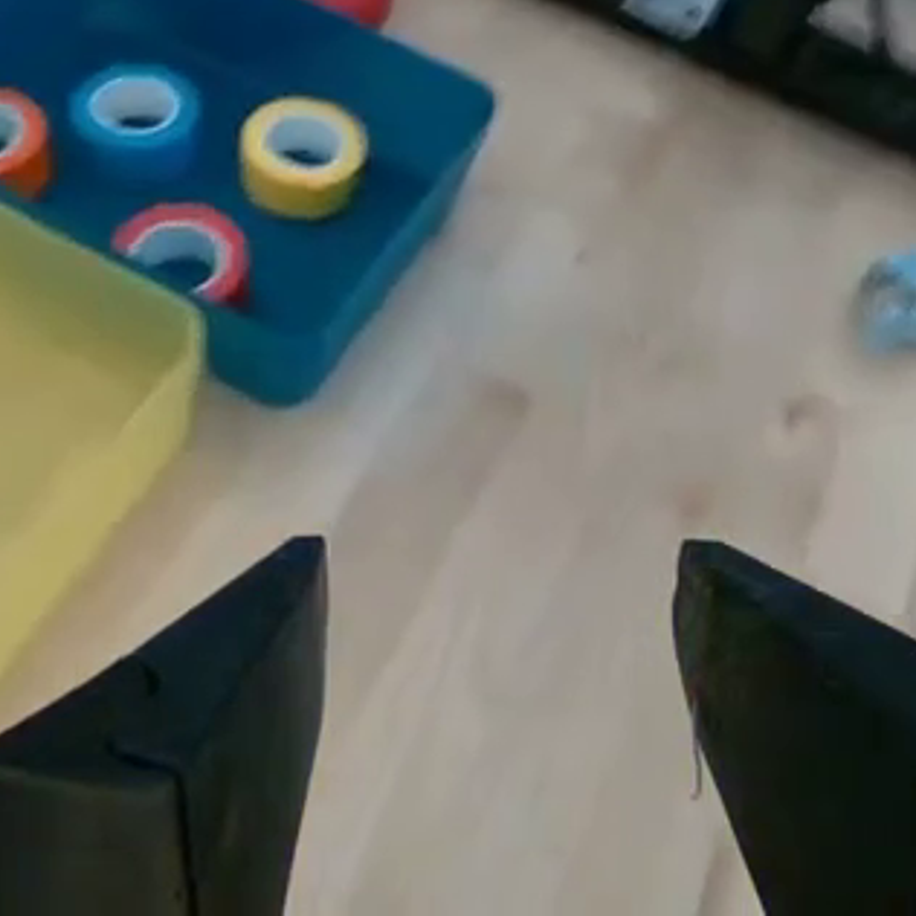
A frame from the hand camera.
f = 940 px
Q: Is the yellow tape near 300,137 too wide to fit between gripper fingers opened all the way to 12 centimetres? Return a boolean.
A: False
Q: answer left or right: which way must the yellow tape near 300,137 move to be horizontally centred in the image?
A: right
